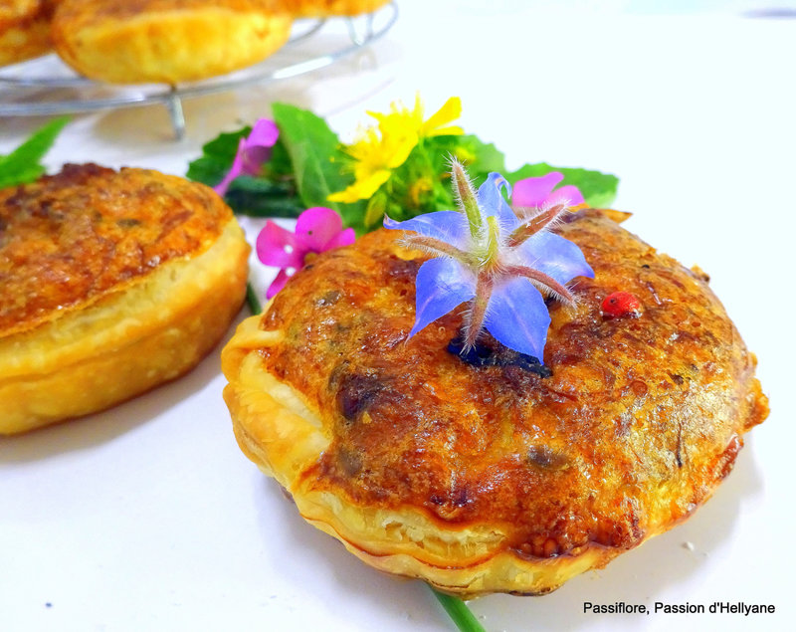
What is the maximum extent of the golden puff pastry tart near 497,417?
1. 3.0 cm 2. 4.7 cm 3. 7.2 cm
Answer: 3. 7.2 cm
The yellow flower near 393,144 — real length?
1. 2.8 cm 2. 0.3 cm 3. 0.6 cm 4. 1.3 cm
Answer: 1. 2.8 cm
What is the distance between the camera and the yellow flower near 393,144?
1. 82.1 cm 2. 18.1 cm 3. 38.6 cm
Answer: 2. 18.1 cm
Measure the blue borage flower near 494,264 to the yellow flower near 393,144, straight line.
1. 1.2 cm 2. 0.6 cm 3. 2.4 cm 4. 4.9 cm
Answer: 4. 4.9 cm
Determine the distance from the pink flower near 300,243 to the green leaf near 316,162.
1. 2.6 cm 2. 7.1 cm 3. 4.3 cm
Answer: 1. 2.6 cm
